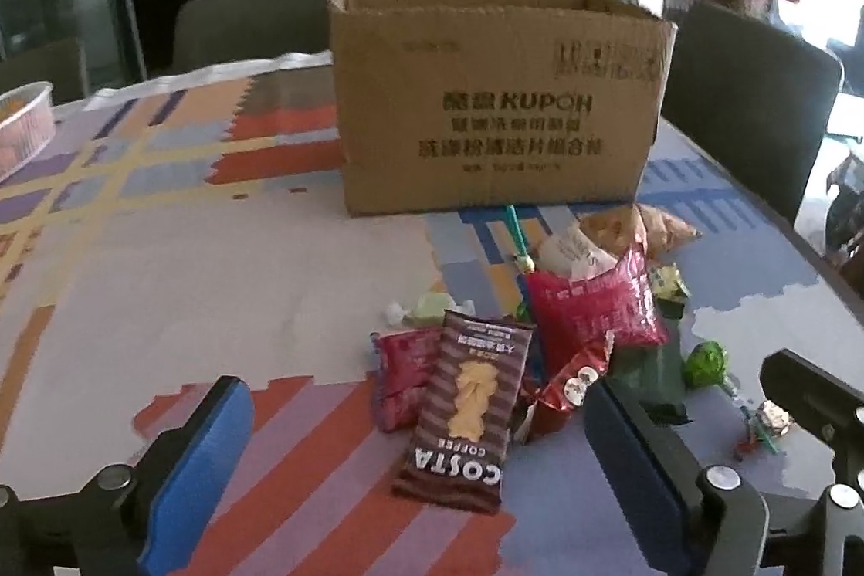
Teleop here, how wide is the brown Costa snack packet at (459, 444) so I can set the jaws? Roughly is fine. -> I'd say 4cm.
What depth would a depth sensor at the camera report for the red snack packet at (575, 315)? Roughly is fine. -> Approximately 22cm.
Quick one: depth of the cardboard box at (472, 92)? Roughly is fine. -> I'd say 28cm.
